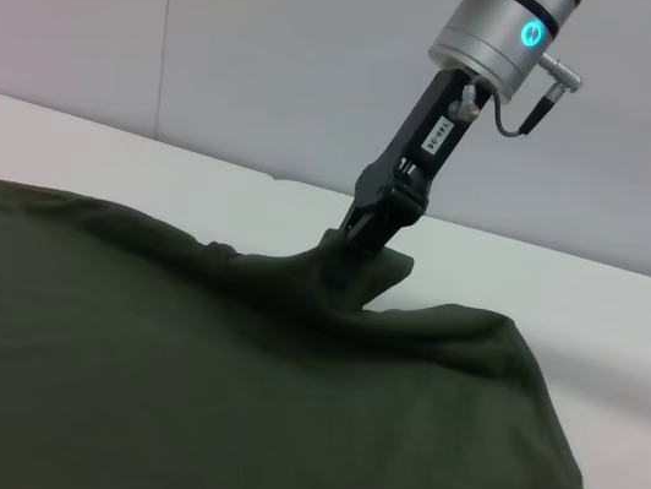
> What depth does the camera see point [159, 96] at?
96.8 cm
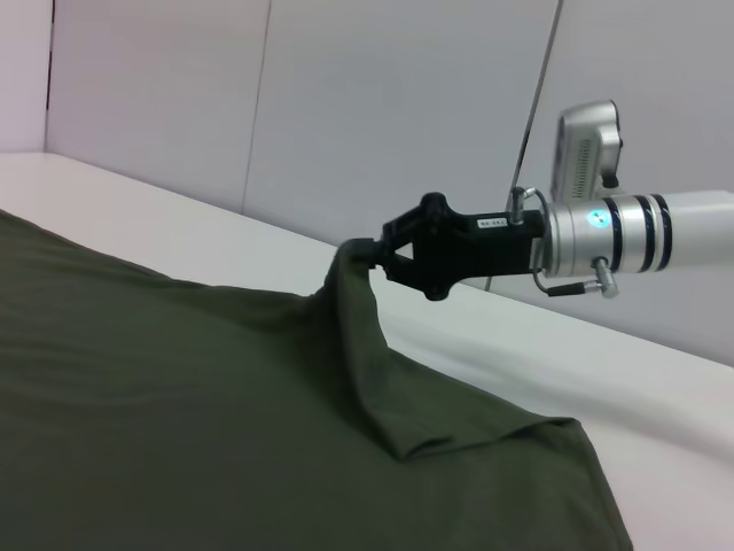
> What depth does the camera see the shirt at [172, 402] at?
45.6 cm
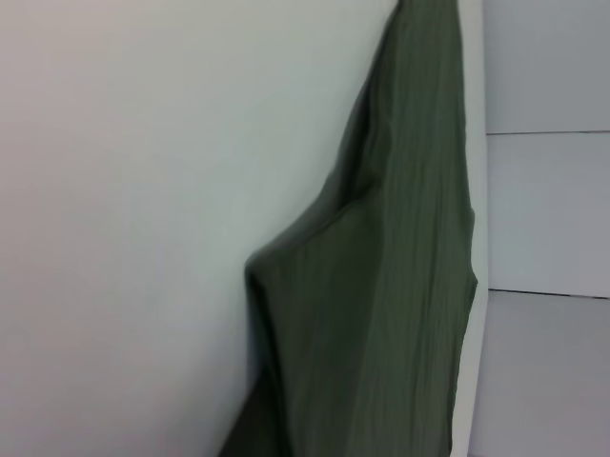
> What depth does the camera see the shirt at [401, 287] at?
40.9 cm
